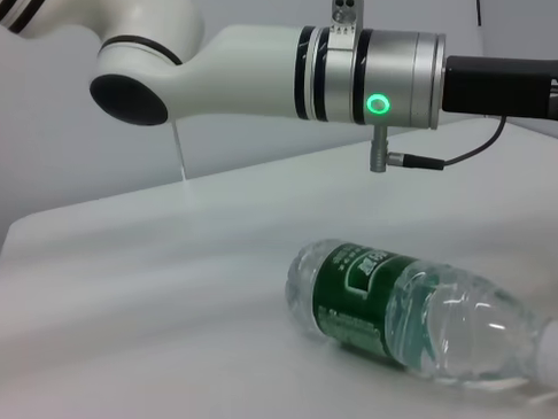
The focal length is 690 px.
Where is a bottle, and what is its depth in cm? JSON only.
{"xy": [423, 318], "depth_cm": 36.6}
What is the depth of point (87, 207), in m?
0.780
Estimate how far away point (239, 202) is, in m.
0.721
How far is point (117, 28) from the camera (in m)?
0.443
